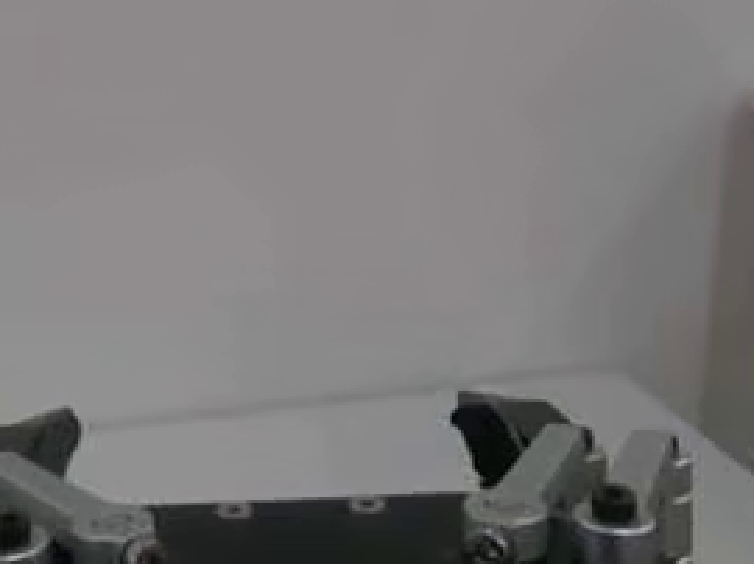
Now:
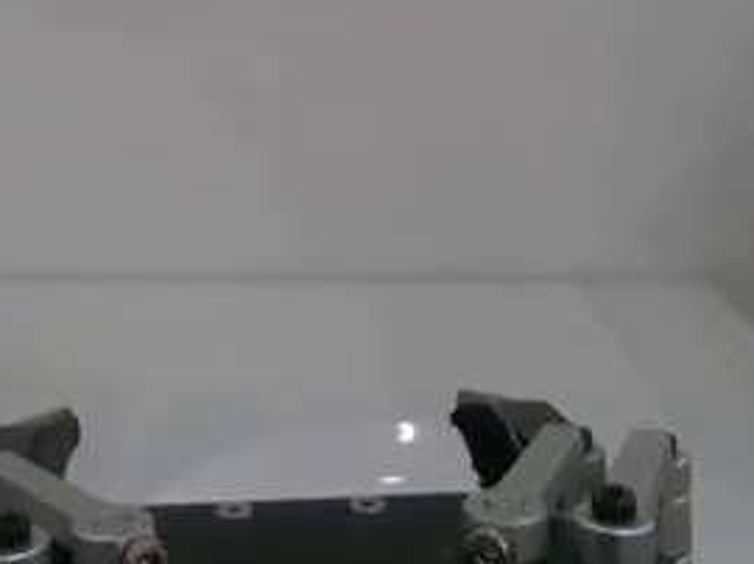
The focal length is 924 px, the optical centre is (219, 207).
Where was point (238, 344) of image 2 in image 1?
[192, 482]
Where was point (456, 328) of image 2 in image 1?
[395, 441]
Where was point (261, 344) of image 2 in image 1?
[213, 480]
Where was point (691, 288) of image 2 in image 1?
[603, 377]
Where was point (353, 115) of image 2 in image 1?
[276, 250]
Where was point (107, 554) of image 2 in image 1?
on the gripper
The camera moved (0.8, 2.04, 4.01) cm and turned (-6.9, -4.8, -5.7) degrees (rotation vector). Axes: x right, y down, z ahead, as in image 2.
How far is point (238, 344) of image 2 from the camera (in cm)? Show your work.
In image 1: (192, 482)
Lens distortion: small
With the camera's turn undone = (192, 482) rotated by (6.9, 4.8, 5.7) degrees = (248, 365)
Disparity in y = 365 - 344 = 21 px
Pixels from centre = 365 - 207 = 158 px
Depth = (focal length * move down - pixels from centre * move ahead) / disparity = (924 * 2.04 - 158 * 4.01) / 21 = (1884.96 - 633.58) / 21 = 1251.38 / 21 = 59.6 cm
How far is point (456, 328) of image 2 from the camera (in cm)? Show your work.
In image 1: (395, 441)
Lens distortion: small
With the camera's turn undone = (395, 441) rotated by (6.9, 4.8, 5.7) degrees = (453, 349)
Disparity in y = 349 - 328 = 21 px
Pixels from centre = 349 - 207 = 142 px
Depth = (focal length * move down - pixels from centre * move ahead) / disparity = (924 * 2.04 - 142 * 4.01) / 21 = (1884.96 - 569.42) / 21 = 1315.54 / 21 = 62.6 cm
